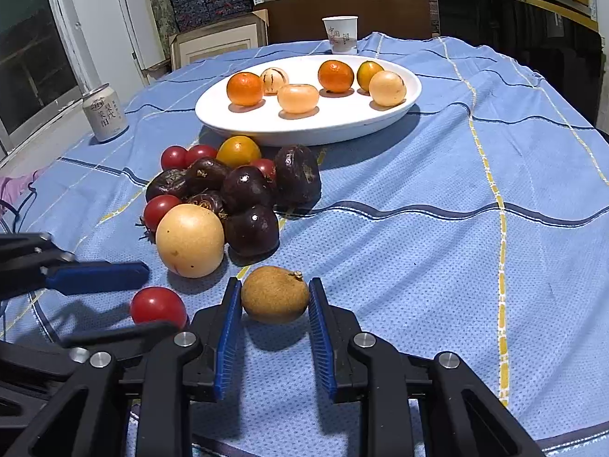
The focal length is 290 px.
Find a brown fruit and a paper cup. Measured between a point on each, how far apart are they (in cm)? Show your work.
Brown fruit: pixel (275, 294), depth ≈ 10.9 cm
Paper cup: pixel (339, 27), depth ≈ 46.7 cm
Gap across the image ≈ 42.2 cm
Depth gap = 46.7 − 10.9 = 35.8 cm
Total distance = √(gap across the image² + depth gap²) = √(42.2² + 35.8²) = 55.3 cm
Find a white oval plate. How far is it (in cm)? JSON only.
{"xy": [272, 132], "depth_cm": 21.5}
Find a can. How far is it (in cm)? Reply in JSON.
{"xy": [101, 105], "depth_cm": 37.3}
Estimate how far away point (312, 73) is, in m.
0.379
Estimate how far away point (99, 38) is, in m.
1.083
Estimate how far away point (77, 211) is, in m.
0.262
